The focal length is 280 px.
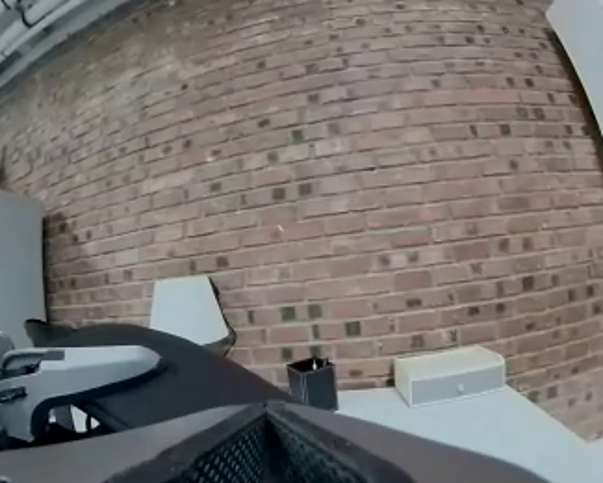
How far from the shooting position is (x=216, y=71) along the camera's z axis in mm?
906

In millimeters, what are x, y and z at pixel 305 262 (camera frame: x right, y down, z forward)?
(11, 60, 795)

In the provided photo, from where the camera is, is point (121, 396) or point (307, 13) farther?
point (307, 13)

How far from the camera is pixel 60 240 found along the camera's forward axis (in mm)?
915

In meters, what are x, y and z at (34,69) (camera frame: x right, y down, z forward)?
(-1.512, -1.062, 1.092)

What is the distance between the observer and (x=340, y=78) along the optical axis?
847 millimetres

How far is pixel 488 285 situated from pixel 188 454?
0.881 metres

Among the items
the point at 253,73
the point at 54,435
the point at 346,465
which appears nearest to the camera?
the point at 346,465

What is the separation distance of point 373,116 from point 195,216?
2.064ft

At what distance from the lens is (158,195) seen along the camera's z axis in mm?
876

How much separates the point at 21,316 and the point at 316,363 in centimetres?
105.8

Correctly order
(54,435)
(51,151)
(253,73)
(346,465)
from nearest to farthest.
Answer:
(346,465)
(54,435)
(253,73)
(51,151)

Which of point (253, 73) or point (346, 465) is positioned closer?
point (346, 465)

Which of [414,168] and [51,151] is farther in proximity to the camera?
[51,151]

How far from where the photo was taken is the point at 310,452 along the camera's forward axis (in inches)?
2.85

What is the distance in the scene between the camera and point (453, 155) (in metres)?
0.783

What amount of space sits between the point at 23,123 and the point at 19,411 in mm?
1801

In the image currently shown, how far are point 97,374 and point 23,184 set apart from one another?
155.8 cm

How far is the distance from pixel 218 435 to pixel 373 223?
75.8 cm

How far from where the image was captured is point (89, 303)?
2.840 feet

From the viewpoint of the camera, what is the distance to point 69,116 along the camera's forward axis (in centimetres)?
98.6

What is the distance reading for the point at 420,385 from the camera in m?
0.570

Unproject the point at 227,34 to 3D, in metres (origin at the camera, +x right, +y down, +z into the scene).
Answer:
(-0.259, -0.790, 0.922)
